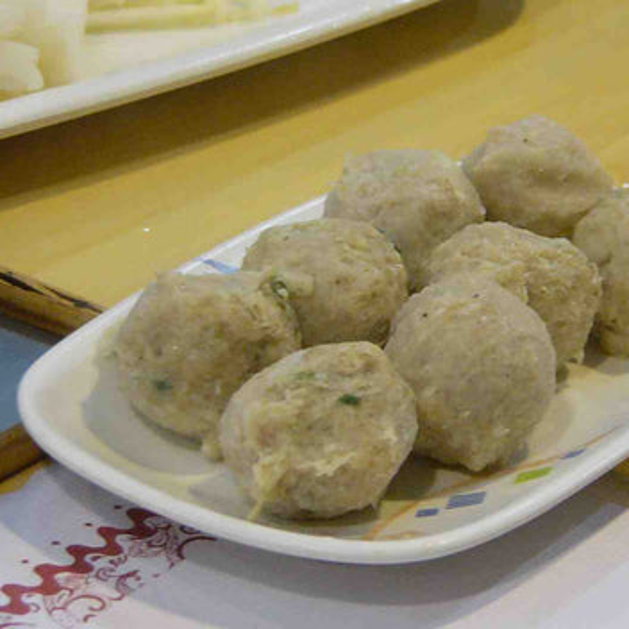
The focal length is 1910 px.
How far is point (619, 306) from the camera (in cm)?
48.4
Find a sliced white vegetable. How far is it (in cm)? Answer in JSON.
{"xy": [54, 22], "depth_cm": 61.5}
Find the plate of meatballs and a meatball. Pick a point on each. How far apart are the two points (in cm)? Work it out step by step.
Plate of meatballs: at (410, 352), depth ≈ 43.4 cm
Meatball: at (320, 431), depth ≈ 41.0 cm
Offset across the image ≈ 2.5 cm
Depth offset = 43.4 - 41.0 = 2.4 cm
Total distance = sqrt(offset across the image^2 + depth offset^2) = sqrt(2.5^2 + 2.4^2) = 3.5 cm
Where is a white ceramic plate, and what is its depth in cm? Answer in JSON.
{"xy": [420, 488], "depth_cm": 44.2}
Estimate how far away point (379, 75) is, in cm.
69.0
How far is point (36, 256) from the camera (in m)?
0.56
